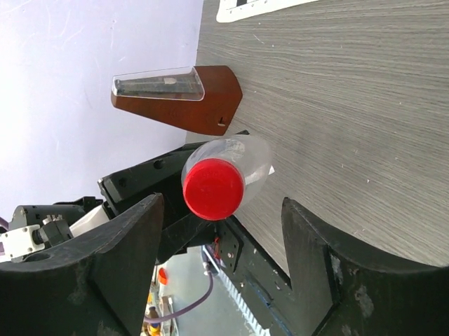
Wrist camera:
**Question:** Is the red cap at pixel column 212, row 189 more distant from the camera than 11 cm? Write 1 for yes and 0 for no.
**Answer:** 1

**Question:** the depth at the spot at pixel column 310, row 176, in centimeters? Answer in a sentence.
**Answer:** The estimated depth of the spot at pixel column 310, row 176 from the camera is 36.8 cm.

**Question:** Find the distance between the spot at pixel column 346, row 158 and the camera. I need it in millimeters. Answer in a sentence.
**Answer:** From where the picture was taken, the spot at pixel column 346, row 158 is about 320 mm away.

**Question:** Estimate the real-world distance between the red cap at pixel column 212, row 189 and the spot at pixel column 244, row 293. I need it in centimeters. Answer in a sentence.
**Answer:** Going straight from the red cap at pixel column 212, row 189 to the spot at pixel column 244, row 293 covers 40.6 cm.

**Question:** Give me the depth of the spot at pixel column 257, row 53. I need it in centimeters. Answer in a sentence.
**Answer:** From where the picture was taken, the spot at pixel column 257, row 53 is about 46.3 cm away.

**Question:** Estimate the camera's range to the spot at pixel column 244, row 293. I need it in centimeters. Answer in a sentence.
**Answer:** Along the camera's viewing axis, the spot at pixel column 244, row 293 is 50.4 cm out.

